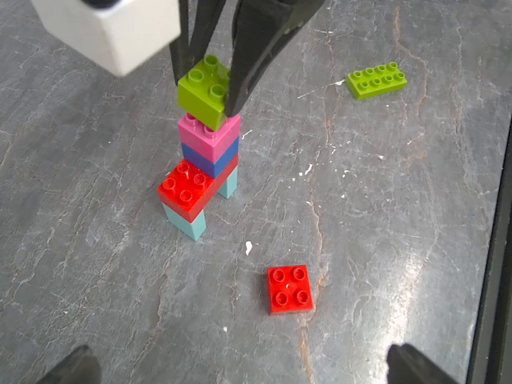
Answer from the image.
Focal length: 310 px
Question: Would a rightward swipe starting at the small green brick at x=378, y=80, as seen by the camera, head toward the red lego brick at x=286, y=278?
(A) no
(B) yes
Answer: (A)

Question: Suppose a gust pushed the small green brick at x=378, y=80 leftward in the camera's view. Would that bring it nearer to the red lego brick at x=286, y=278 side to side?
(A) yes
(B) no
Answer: (A)

